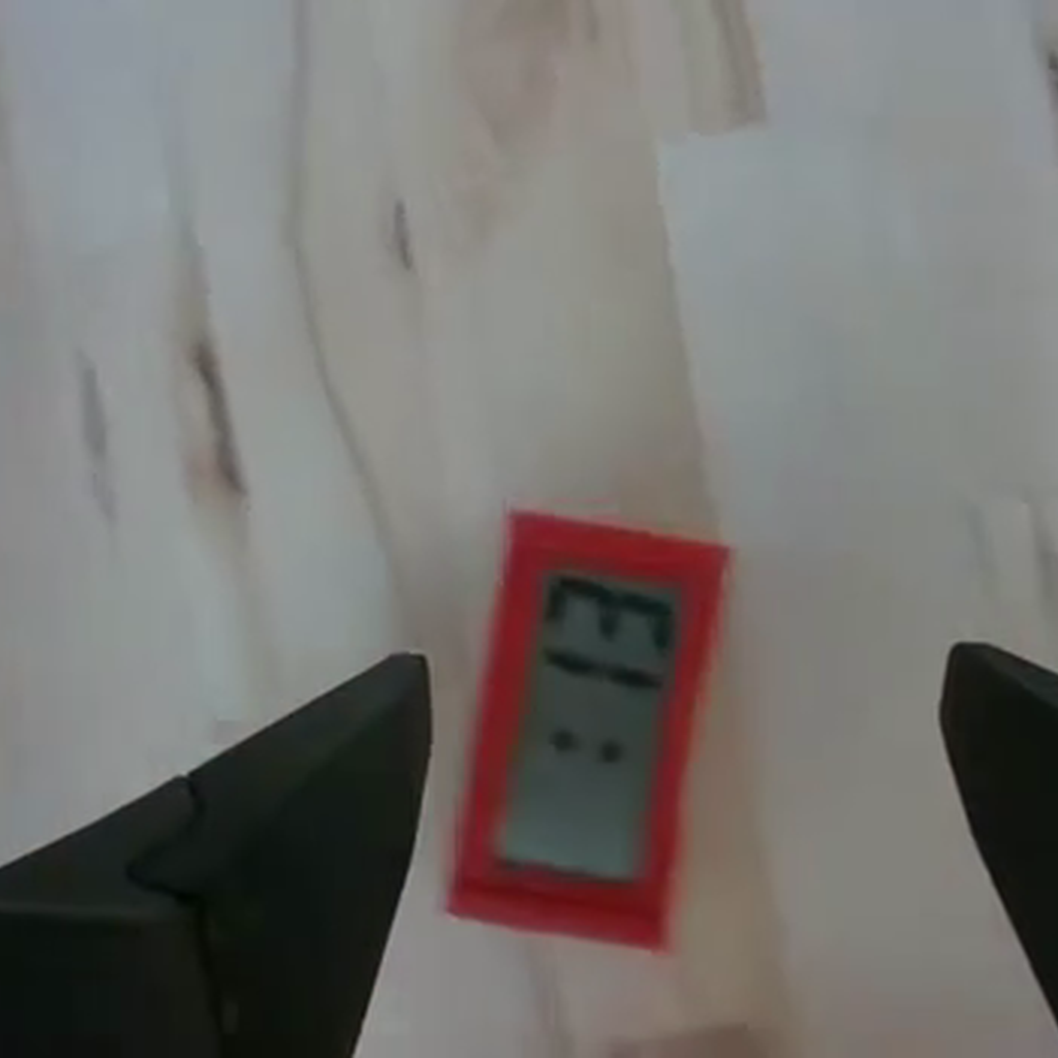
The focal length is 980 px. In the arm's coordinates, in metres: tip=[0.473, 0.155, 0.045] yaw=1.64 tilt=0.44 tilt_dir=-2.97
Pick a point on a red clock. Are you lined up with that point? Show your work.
Red clock: pixel (613, 592)
Where the gripper would land: (690, 673)
Error right in the picture ≈ -0.011 m
Error up in the picture ≈ 0.012 m
Picture right, in the arm's axes = (cos(yaw), sin(yaw)) = (cos(1.64), sin(1.64)) = (-0.069, 0.998)
Picture up, in the arm's axes = (-sin(yaw), cos(yaw)) = (-0.998, -0.069)
Move = error right · picture right + error up · picture up = -0.011 · (-0.069, 0.998) + 0.012 · (-0.998, -0.069) = (-0.011, -0.012) m
New position = tip + move = (0.473, 0.155) + (-0.011, -0.012) = (0.462, 0.143) m
Distance to move = √((-0.011)² + (-0.012)²) = 0.016 m
Lined up (within 0.02 m)? 0.016 < 0.02, so yes
